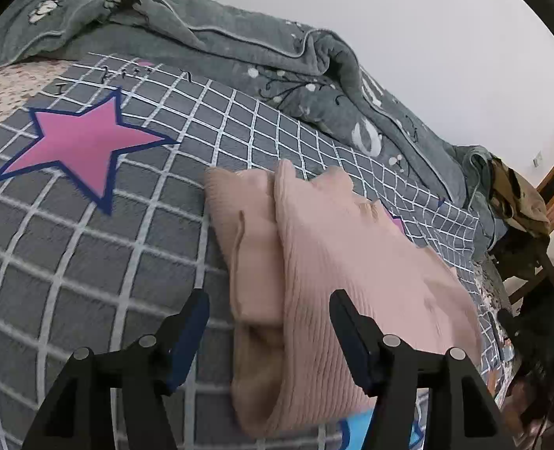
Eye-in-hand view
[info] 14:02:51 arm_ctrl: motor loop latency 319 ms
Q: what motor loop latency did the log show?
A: the log showed a motor loop latency of 319 ms.
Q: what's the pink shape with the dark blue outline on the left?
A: it's a star printed on the checked fabric.
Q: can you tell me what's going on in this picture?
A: a dark gripper is reaching over a folded pinkish-beige piece of cloth lying on a dark grey sheet with a white grid pattern, with a rumpled grey blanket behind it.
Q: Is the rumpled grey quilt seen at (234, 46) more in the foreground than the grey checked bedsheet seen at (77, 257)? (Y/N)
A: N.
